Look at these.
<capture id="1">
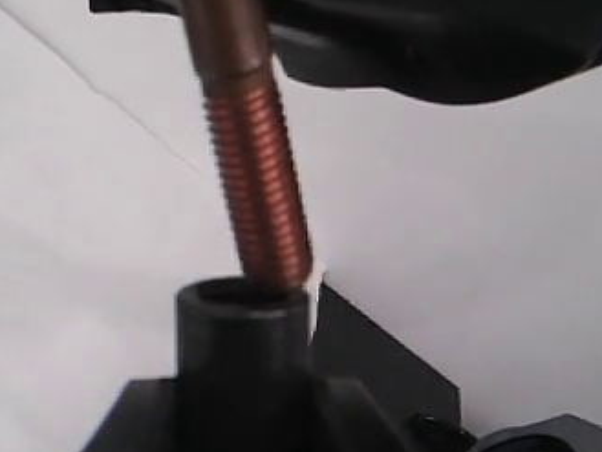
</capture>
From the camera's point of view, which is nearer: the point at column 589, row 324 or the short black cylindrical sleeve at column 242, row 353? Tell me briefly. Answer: Looks like the short black cylindrical sleeve at column 242, row 353.
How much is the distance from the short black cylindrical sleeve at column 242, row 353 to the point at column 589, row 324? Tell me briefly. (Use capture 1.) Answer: I get 0.760 metres.
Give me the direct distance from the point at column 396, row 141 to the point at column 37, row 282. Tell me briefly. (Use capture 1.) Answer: My estimate is 0.336 metres.
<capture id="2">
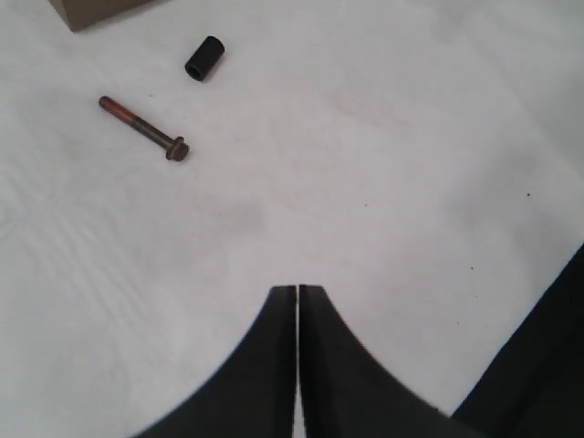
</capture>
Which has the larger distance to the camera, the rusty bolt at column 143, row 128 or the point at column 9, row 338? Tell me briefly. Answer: It would be the rusty bolt at column 143, row 128.
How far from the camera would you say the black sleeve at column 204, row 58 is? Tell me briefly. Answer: Roughly 0.370 metres.
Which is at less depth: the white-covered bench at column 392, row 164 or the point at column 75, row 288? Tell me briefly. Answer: The point at column 75, row 288 sits closer.
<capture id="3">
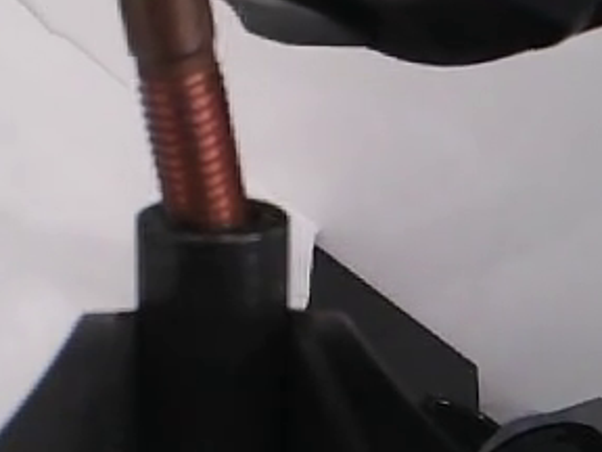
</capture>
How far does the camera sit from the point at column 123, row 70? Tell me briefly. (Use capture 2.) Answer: 0.365 metres from the camera.
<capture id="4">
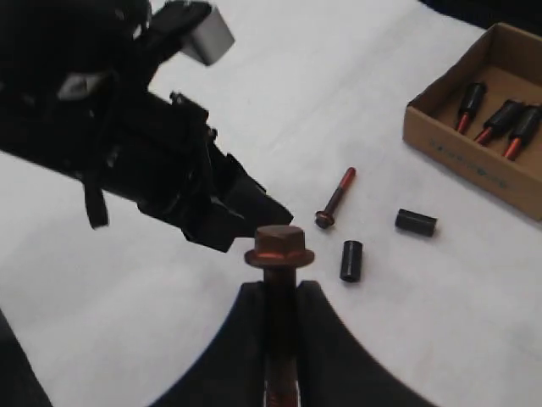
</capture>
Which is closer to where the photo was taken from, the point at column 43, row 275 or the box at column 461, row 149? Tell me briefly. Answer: The closer one is the box at column 461, row 149.
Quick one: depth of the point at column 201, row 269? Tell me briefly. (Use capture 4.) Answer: 0.410 metres, roughly.
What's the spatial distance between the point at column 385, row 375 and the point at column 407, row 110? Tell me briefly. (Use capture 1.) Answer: approx 0.233 metres
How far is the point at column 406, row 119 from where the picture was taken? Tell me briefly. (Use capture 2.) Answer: About 0.426 metres.
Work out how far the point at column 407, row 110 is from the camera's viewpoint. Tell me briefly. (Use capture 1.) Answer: I'd say 0.763 metres.
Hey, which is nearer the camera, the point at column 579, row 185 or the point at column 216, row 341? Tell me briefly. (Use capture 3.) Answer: The point at column 216, row 341 is nearer the lens.
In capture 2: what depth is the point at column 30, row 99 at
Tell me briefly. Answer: About 0.339 metres from the camera.
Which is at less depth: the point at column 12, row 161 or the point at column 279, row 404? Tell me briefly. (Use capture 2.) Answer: the point at column 279, row 404
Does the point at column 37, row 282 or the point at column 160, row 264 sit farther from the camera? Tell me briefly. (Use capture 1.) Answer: the point at column 160, row 264
